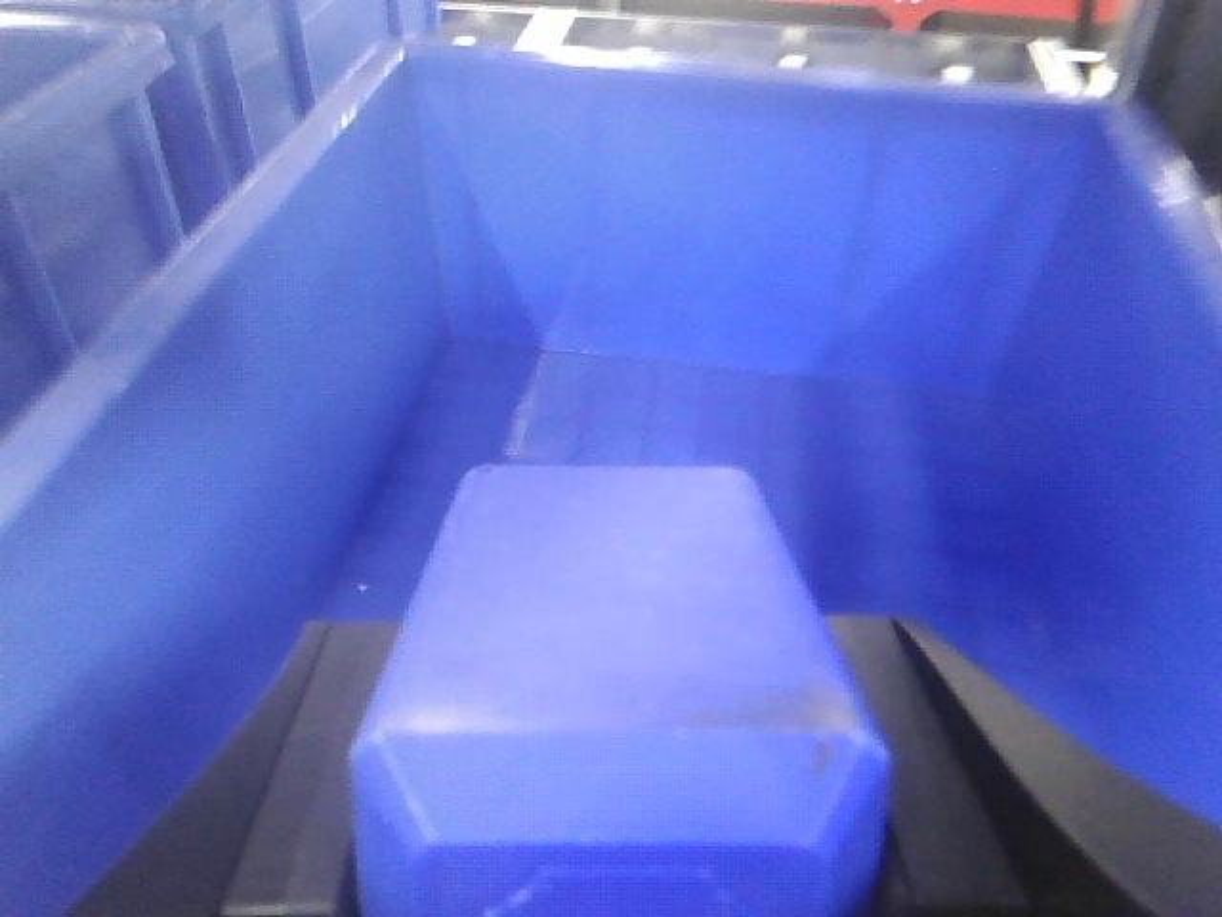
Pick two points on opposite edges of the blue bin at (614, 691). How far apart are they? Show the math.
Real size ~ 3.8 cm
Edges: (379, 691), (854, 691)
Size in pixels = 854 - 379 = 475 px
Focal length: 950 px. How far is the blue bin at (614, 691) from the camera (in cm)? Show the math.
Distance = focal length * real size / size in pixels = 950 * 3.8 / 475 = 7.6 cm
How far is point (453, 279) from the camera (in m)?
0.529
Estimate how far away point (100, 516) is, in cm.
25.9
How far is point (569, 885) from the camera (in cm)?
6.6
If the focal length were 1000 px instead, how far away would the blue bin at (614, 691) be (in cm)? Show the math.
Distance = focal length * real size / size in pixels = 1000 * 3.8 / 475 = 8.0 cm
